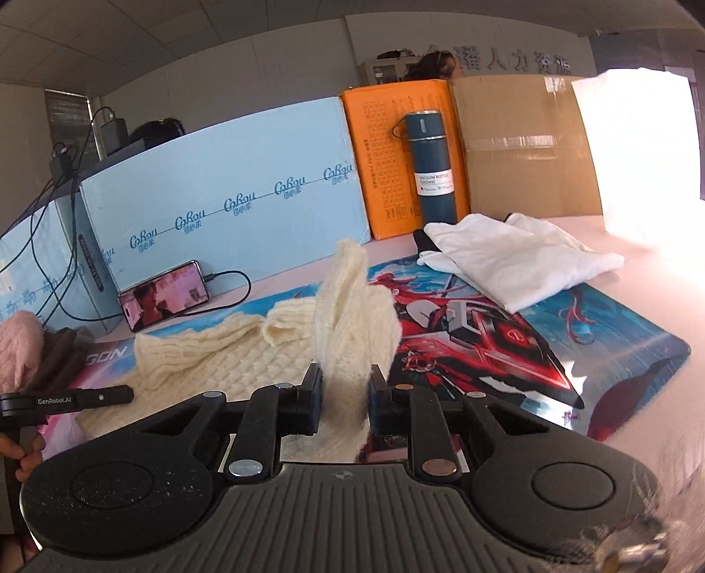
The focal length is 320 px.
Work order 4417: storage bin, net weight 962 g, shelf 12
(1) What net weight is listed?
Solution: The listed net weight is 962 g.
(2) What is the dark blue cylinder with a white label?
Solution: A vacuum bottle
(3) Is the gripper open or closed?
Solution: The gripper is partly open, with knit fabric between its fingers.
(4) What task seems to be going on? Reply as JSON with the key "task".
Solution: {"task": "folding a garment"}
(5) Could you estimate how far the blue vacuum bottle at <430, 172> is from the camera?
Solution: 50.4 cm
